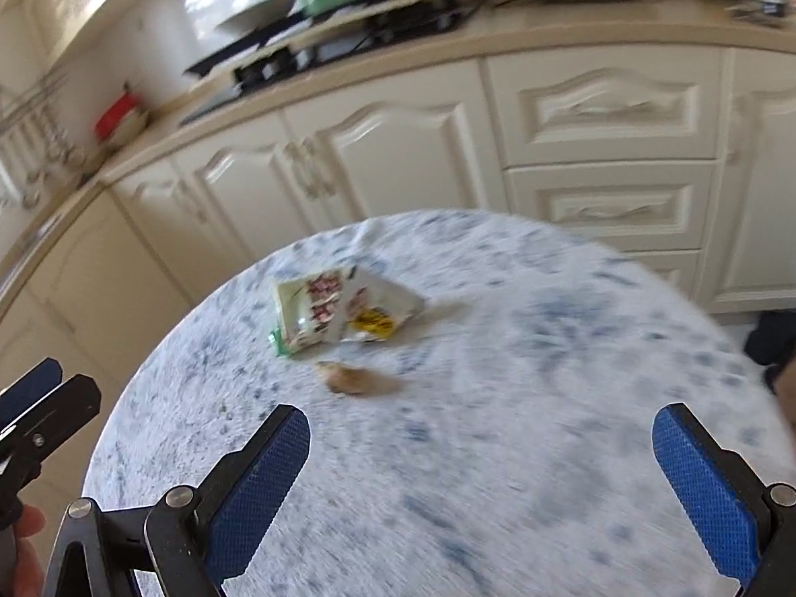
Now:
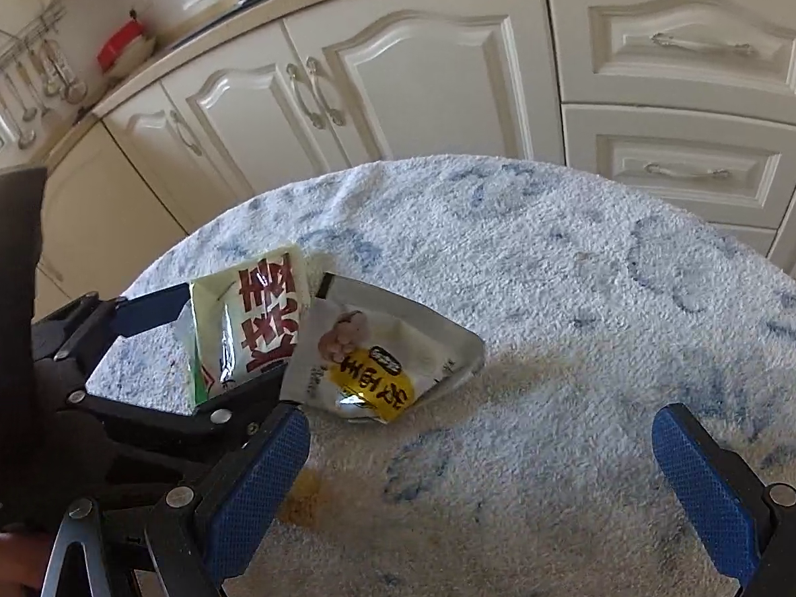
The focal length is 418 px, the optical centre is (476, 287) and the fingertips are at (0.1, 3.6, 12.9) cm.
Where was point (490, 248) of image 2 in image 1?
[463, 279]
